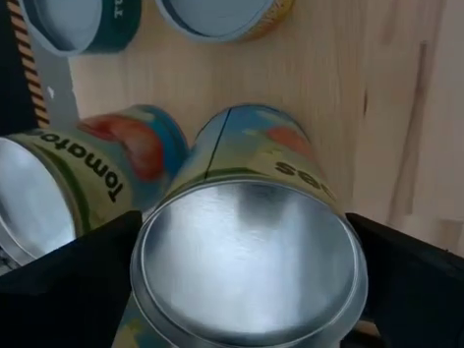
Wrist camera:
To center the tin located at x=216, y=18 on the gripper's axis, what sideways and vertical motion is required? 1.2 cm to the left, 7.3 cm up.
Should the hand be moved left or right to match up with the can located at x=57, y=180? Left.
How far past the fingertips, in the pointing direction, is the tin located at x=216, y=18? 6.4 cm.
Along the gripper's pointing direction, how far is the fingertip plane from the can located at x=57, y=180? 1.9 cm.
